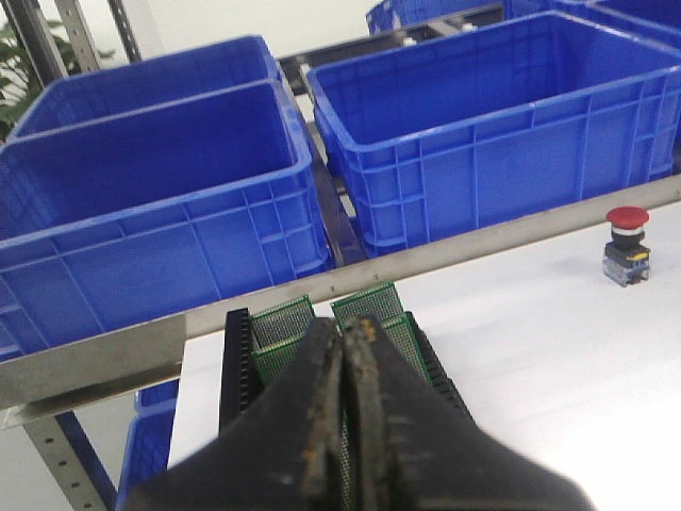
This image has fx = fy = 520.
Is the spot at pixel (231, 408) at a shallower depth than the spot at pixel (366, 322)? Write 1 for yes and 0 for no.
0
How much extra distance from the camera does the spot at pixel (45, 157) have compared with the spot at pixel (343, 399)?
68.5 cm.
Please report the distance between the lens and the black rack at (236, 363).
42.4 cm.
